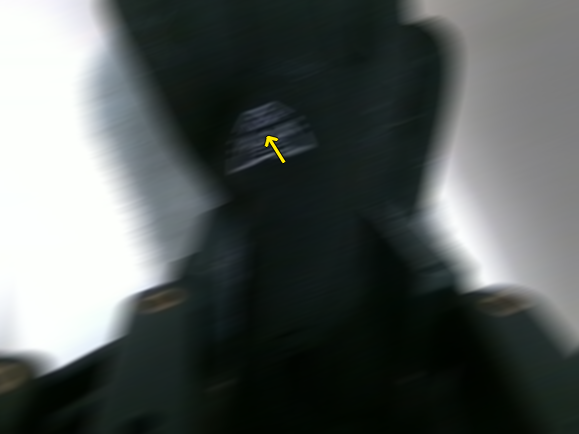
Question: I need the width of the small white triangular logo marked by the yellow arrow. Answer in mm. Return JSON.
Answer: {"estimate_mm": 15}

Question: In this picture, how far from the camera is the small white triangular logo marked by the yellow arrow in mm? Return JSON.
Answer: {"estimate_mm": 104}

